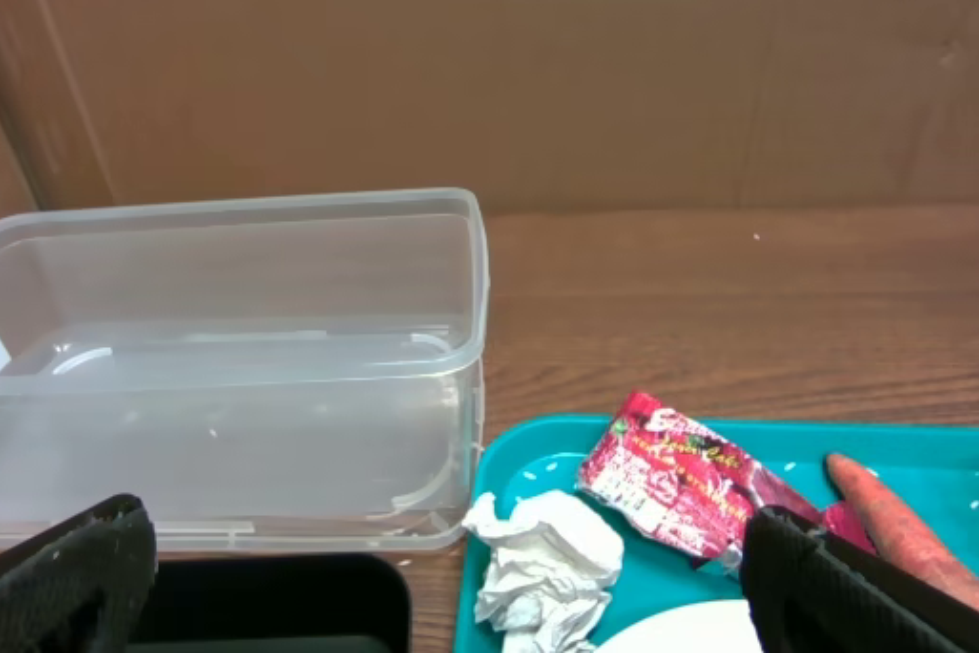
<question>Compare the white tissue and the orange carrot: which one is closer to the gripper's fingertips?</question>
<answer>The white tissue</answer>
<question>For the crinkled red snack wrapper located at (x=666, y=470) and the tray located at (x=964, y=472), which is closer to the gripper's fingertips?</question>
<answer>The crinkled red snack wrapper</answer>
